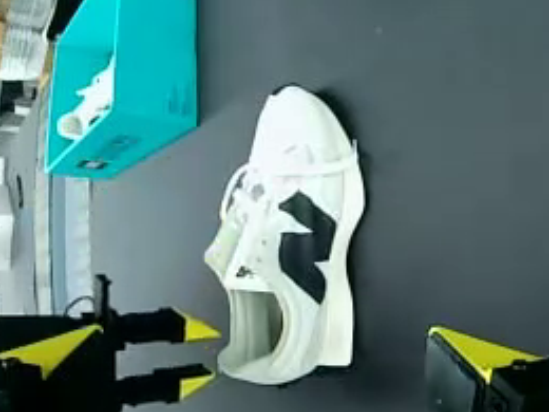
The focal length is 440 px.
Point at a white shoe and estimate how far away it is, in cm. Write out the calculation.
Pixel: (292, 208)
Opposite edges: (272, 382), (296, 87)
Span in the image = sqrt((296 - 272)**2 + (382 - 87)**2) = 296 px
Actual span ~ 28.0 cm
Distance = focal length * actual span / span in the image = 440 * 28.0 / 296 = 41.6 cm
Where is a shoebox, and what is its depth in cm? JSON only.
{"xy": [134, 24], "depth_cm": 60.3}
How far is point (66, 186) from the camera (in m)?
1.16
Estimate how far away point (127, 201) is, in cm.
81.1
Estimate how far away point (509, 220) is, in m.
0.31
